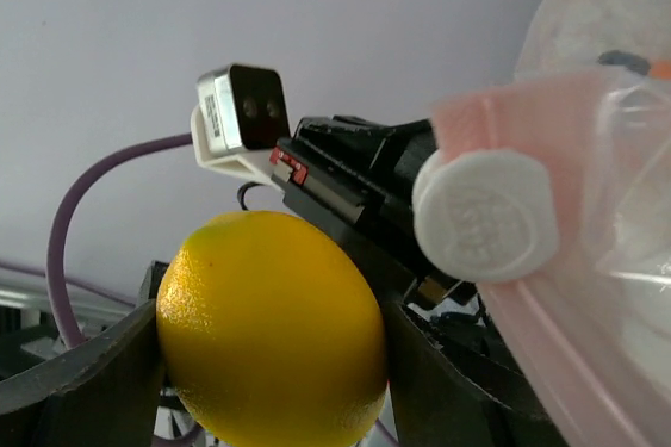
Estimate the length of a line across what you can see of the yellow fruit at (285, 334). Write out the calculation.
Real size ~ 5.9 cm
Edges: (159, 334), (383, 334)
Size in pixels = 383 - 159 = 224 px
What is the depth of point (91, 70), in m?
0.632
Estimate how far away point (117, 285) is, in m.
0.811
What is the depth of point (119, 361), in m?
0.100
